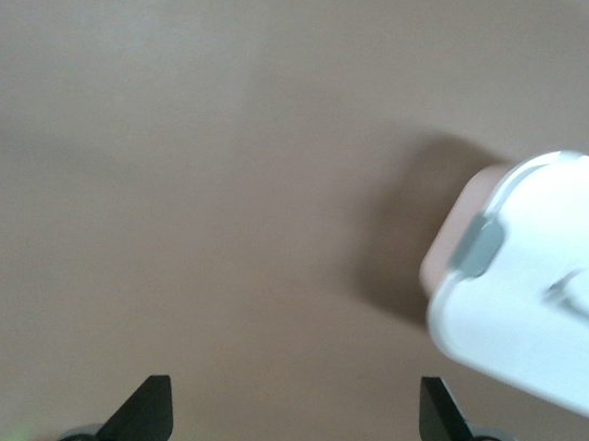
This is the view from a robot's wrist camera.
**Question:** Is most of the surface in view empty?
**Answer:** Yes, most of it is bare.

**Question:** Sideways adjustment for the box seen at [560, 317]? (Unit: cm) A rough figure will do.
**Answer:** Right 22 cm.

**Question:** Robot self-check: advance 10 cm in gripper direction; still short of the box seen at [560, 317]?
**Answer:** Yes.

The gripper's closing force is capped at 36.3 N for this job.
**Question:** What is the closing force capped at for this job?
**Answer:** 36.3 N

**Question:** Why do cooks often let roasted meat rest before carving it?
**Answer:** Resting helps the meat hold on to more of its juices when it is cut.

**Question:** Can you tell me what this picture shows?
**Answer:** A pale pink container with a white lid and a grey clip sits at the right edge of a plain brownish surface, with two dark gripper fingertips at the bottom.

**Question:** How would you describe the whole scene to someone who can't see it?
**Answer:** The view is a slightly blurry look at a mostly empty, beige-brown surface. On the right, partly cut off, is a rounded pale pink container with a white lid and a grey clip, casting a soft shadow to its left. Two black gripper fingertips poke in along the bottom edge.

